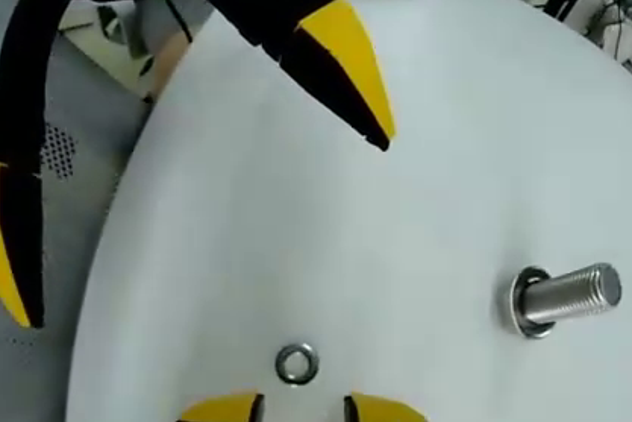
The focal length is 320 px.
**What distance separates the single small washer from the camera? Answer in a sentence.**
The camera depth at the single small washer is 13.9 cm.

**Find the true width of the single small washer. Answer in a sentence.**
The breadth of the single small washer is about 2.0 cm.

